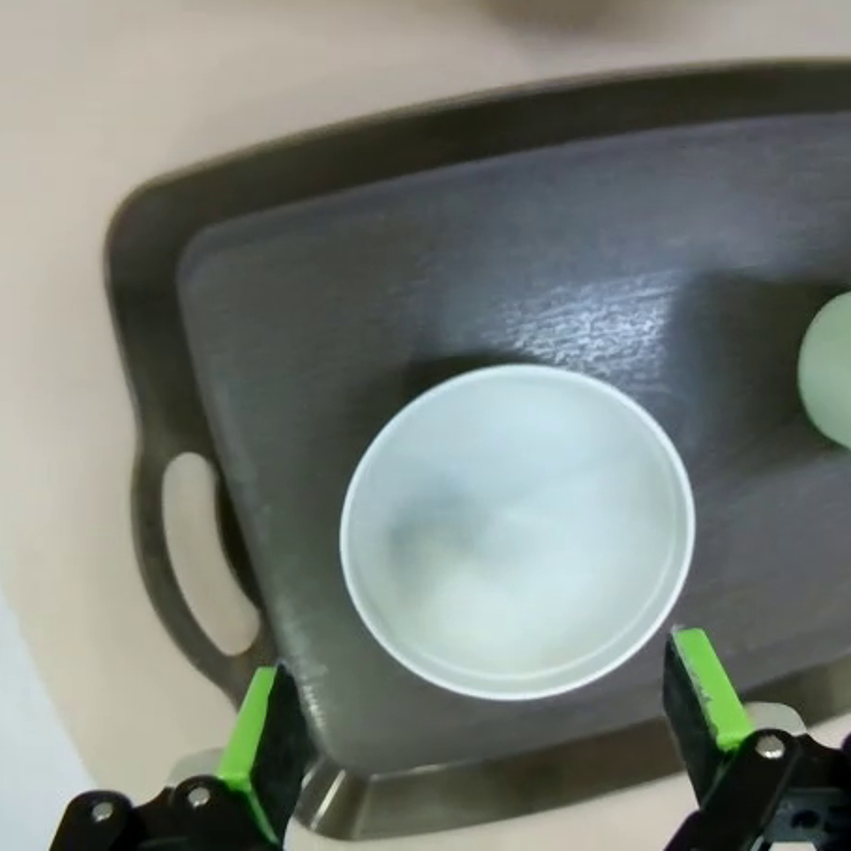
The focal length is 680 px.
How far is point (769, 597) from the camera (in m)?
0.288
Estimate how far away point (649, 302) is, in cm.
26.3
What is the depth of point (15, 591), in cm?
26.5
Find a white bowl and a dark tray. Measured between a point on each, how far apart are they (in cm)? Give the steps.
White bowl: pixel (518, 522), depth ≈ 25.5 cm
Dark tray: pixel (647, 233), depth ≈ 25.8 cm
Difference in the image plane ≈ 12.6 cm
Depth difference = 25.8 - 25.5 = 0.3 cm
Total distance = √(difference in the image plane² + depth difference²) = √(12.6² + 0.3²) = 12.6 cm
